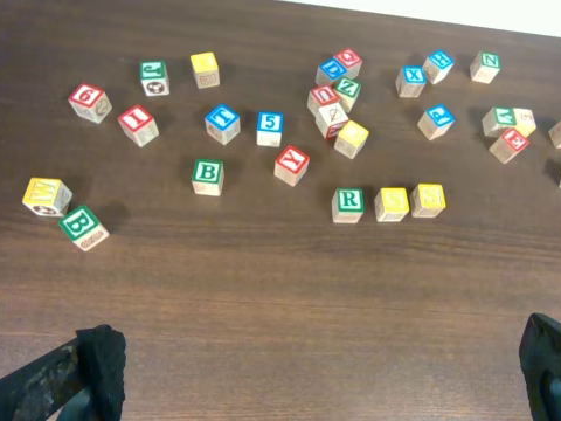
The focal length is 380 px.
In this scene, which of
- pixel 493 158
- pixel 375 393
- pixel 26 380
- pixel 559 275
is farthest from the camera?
pixel 493 158

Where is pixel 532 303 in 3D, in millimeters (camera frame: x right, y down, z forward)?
(295, 109, 419)

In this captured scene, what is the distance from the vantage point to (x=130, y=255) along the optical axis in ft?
1.37

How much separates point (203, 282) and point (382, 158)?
0.27 meters

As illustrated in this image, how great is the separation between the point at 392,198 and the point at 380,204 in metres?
0.01

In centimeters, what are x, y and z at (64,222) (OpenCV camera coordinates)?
(-21.5, 1.2, 39.6)

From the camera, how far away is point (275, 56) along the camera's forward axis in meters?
0.56

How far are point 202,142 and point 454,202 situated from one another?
1.075 ft

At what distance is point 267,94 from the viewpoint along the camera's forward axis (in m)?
0.52

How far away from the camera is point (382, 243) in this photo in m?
0.44

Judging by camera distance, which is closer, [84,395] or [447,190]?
[84,395]

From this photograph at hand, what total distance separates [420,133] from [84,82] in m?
0.45

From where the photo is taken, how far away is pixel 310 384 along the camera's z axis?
373mm

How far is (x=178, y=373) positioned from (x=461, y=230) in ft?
1.17

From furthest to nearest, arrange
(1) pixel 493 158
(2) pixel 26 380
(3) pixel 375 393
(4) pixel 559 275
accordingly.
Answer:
(1) pixel 493 158 → (4) pixel 559 275 → (3) pixel 375 393 → (2) pixel 26 380

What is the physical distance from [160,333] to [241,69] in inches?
14.22

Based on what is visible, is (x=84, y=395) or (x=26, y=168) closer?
(x=84, y=395)

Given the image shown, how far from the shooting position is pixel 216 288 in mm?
408

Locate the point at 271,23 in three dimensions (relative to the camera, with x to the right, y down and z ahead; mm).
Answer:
(-13, -286, 583)

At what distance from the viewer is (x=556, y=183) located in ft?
1.62

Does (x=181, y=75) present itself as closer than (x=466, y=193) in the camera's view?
No

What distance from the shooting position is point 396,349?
0.39m

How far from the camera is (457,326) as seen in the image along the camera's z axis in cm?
40.4
